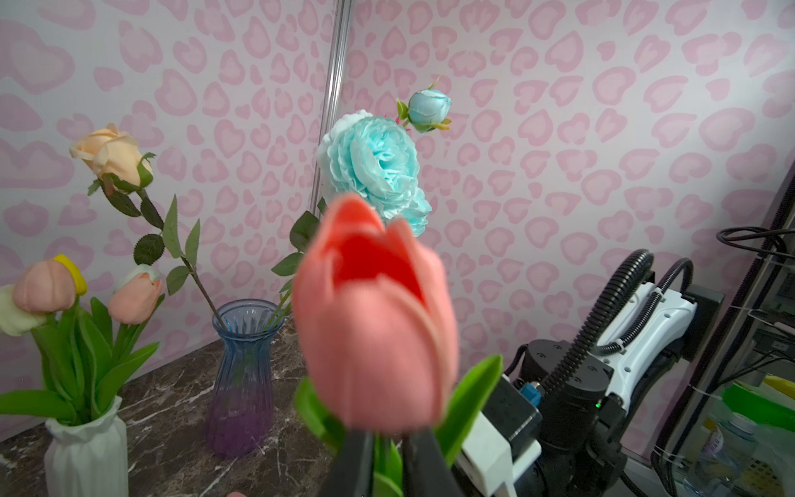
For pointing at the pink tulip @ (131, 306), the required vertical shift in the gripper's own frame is down.
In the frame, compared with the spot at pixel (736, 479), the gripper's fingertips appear higher.
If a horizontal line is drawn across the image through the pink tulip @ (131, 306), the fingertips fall below it.
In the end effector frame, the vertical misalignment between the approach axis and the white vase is 211 millimeters down.
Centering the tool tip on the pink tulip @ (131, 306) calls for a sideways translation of 238 millimeters left.
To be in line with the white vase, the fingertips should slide 304 millimeters left.
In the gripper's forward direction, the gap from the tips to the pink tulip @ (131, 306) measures 144 millimeters.
